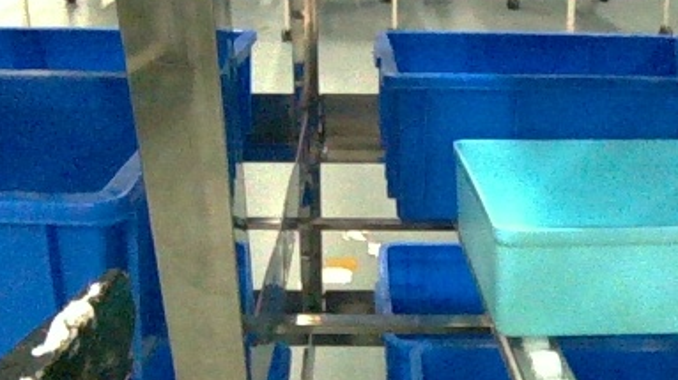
Distance the end effector must still advance to draw level with the steel post @ column 169, row 133 (m)? Use a full sentence.
Looking down the gripper's axis, the fingertips are behind the steel post @ column 169, row 133 by 0.177 meters.
What's the left-right separation from the fingertips to the steel post @ column 169, row 133 (m)? Use a full sentence.
Measured left/right from the fingertips, the steel post @ column 169, row 133 sits 0.089 meters to the left.
